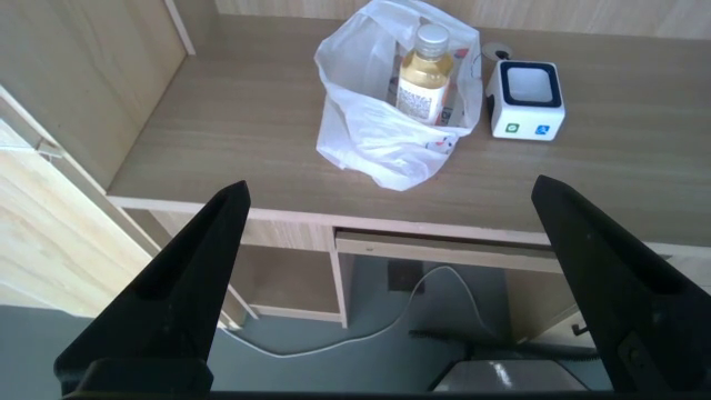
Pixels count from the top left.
### please estimate depth for the surface at 327,105
Report lengths in millimeters. Roughly is fine.
approx. 534 millimetres

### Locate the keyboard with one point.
keyboard not visible

